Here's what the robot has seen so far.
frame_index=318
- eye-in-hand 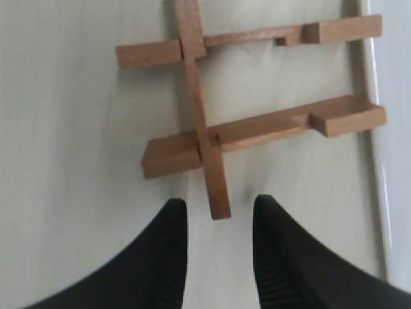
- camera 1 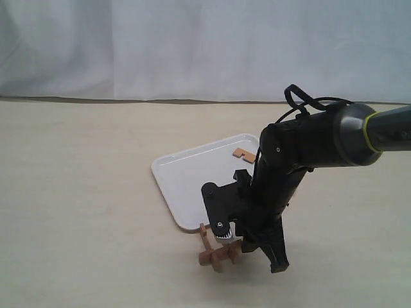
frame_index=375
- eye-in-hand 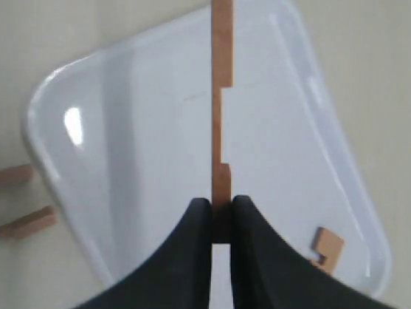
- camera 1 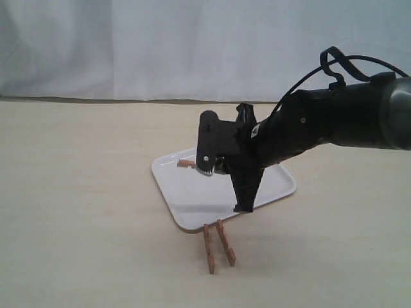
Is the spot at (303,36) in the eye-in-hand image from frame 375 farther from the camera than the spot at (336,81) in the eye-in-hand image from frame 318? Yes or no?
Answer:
yes
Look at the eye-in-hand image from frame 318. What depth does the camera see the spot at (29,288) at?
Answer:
6 inches
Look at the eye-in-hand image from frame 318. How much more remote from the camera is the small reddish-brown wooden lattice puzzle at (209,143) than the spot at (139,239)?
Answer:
1 inch
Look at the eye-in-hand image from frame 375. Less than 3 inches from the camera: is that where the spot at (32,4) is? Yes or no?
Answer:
no
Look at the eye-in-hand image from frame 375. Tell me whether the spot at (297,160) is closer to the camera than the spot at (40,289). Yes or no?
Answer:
no
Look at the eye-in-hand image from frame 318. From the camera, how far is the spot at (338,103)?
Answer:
5 inches
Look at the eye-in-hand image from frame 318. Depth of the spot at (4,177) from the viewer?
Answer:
5 inches
